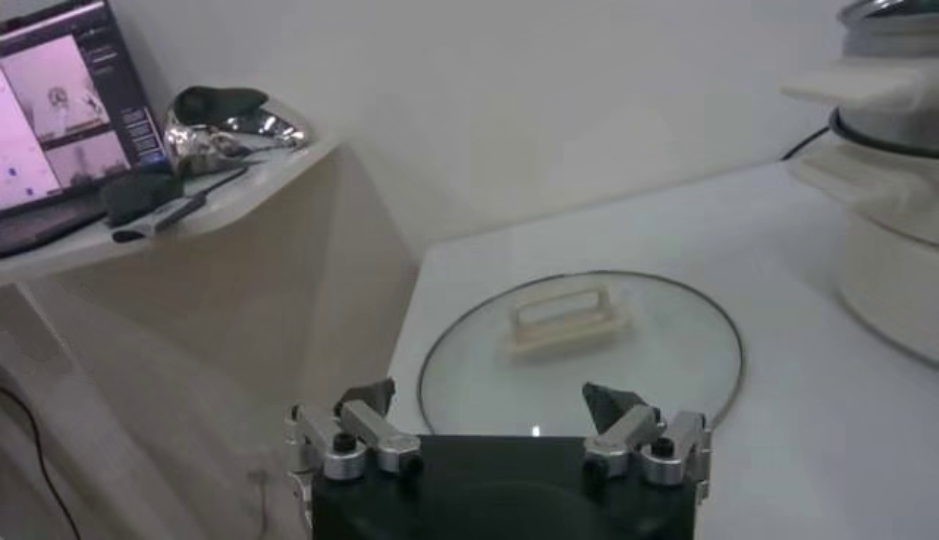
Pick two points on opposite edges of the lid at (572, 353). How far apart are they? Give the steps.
True size ≈ 28.2 cm
Opposite edges: (430, 353), (741, 353)
Size in pixels = 741 - 430 = 311 px
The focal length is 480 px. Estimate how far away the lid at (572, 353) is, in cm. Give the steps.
Depth = focal length · true size / size in pixels = 480 · 28.2 / 311 = 43.5 cm
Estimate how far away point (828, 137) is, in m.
0.673
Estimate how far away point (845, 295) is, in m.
0.385
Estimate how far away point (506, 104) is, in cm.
67.5
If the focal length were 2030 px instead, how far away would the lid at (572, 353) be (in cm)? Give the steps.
Depth = focal length · true size / size in pixels = 2030 · 28.2 / 311 = 184.1 cm
